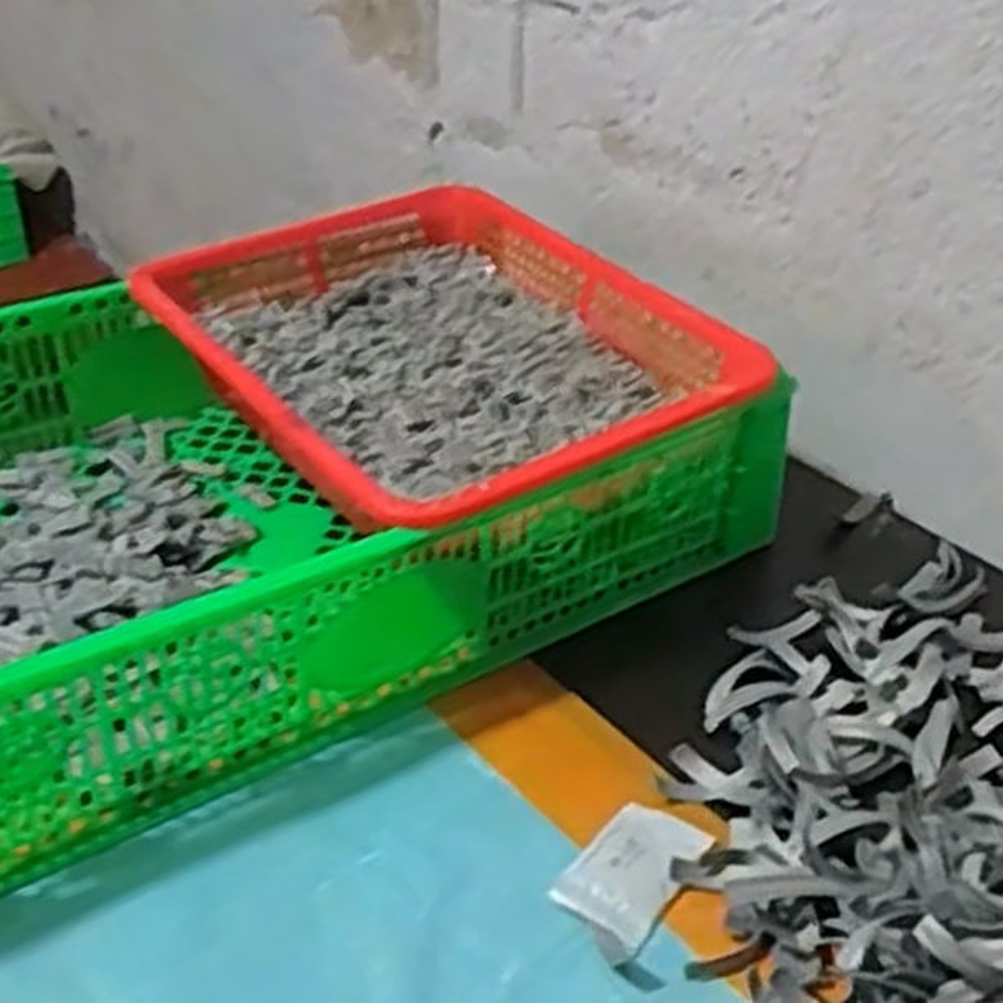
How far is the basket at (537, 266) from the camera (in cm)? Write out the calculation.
Edges: (130, 274), (777, 372)
True size ≈ 35.2 cm
Size in pixels = √((777 − 130)² + (372 − 274)²) = 654 px
Focal length ≈ 1310 px
Depth = focal length × true size / size in pixels = 1310 × 35.2 / 654 = 70.5 cm
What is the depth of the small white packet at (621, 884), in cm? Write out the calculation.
Edges: (697, 827), (607, 962)
True size ≈ 6.3 cm
Size in pixels = √((697 − 607)² + (962 − 827)²) = 162 px
Depth = focal length × true size / size in pixels = 1310 × 6.3 / 162 = 50.9 cm
